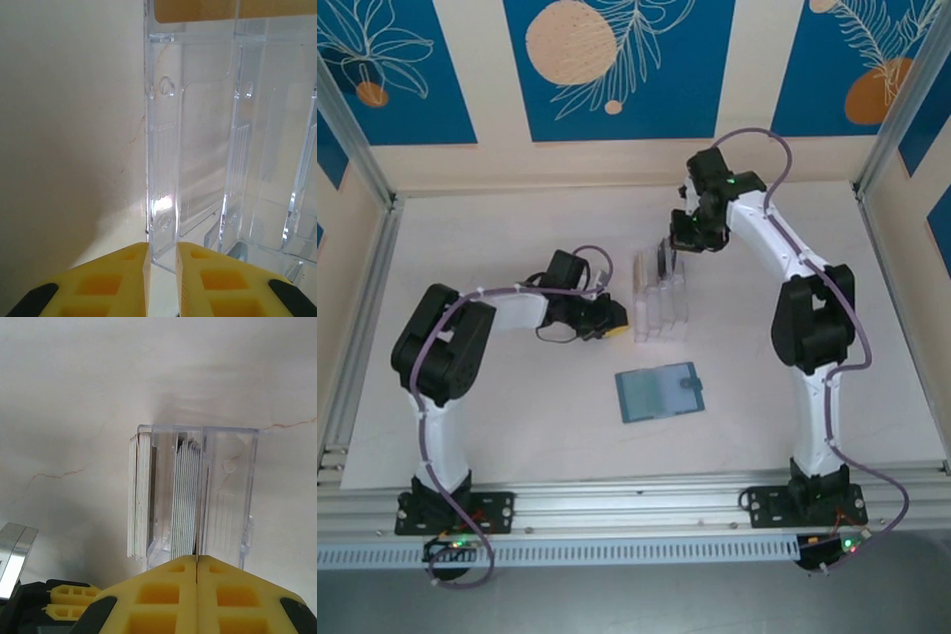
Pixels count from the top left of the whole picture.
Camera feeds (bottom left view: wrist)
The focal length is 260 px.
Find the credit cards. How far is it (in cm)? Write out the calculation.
Location: (185, 495)
Opposite edges: (173, 499), (196, 500)
Apparent size = sqrt((196 - 173)^2 + (500 - 499)^2) = 23 px
Physical size: about 1.1 cm
Distance from the camera = focal length * physical size / apparent size = 260 * 1.1 / 23 = 12.4 cm
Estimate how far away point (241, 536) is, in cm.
21.1
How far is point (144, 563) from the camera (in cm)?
24.7
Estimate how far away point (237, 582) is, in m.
0.071
